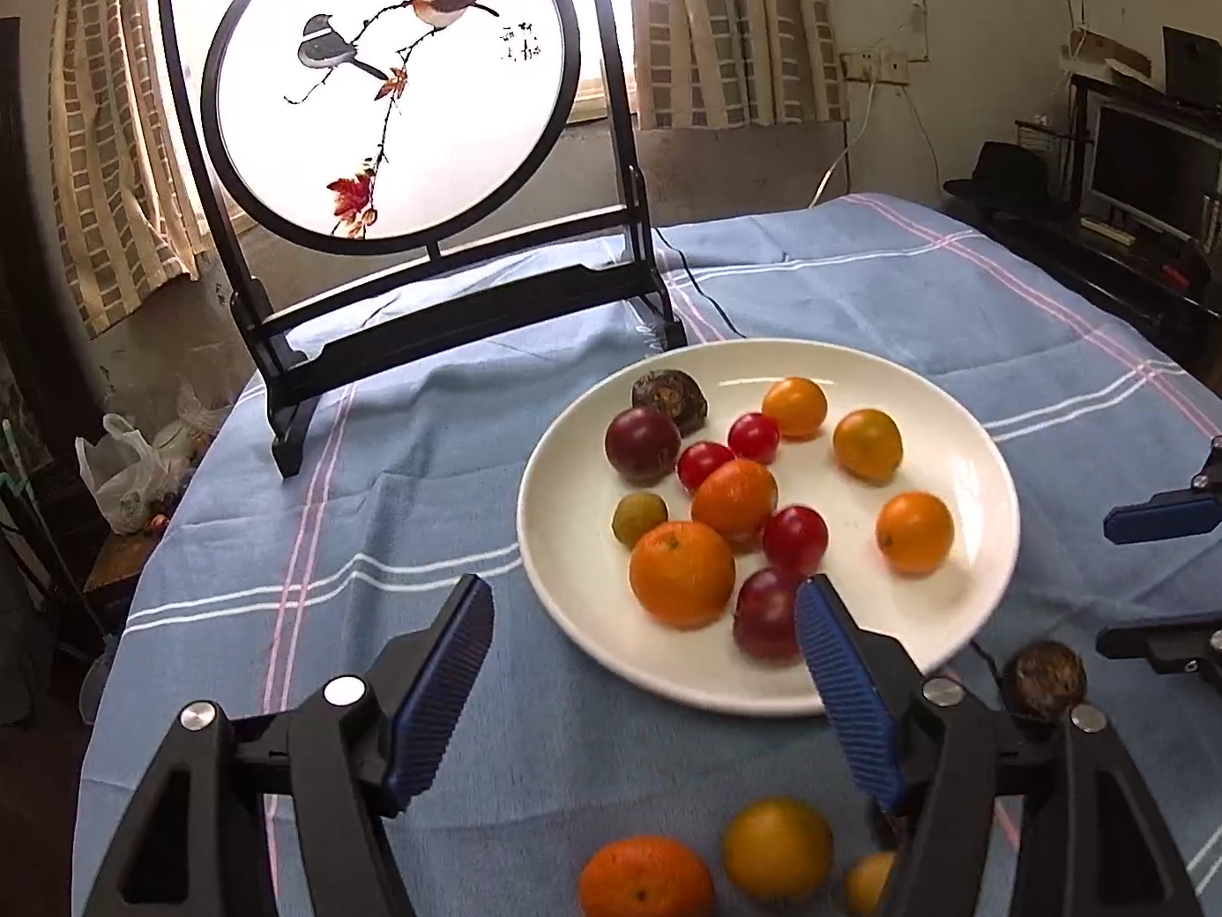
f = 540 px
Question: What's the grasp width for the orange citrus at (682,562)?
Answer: About 4.4 cm, judging by the image.

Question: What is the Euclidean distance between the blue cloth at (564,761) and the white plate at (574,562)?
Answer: I'd say 9.7 cm.

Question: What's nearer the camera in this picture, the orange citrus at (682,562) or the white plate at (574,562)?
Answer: The orange citrus, by the look of it.

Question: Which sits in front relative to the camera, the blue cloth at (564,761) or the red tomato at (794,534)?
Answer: The nearer one is the blue cloth.

